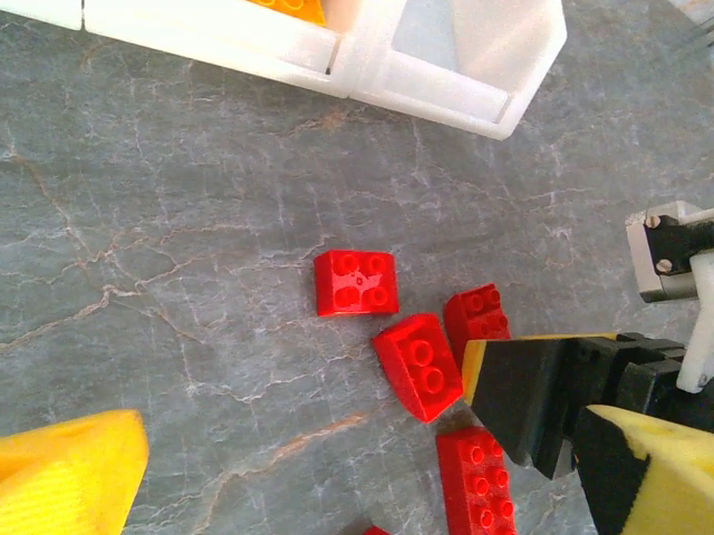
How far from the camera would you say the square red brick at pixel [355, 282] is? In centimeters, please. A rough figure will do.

22 centimeters

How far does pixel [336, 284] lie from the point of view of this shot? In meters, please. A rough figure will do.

0.21 meters

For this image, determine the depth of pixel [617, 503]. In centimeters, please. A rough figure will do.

8 centimeters

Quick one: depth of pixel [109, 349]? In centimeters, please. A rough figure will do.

18 centimeters

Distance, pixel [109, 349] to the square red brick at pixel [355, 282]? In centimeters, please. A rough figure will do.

11 centimeters

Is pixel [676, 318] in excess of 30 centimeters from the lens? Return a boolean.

True

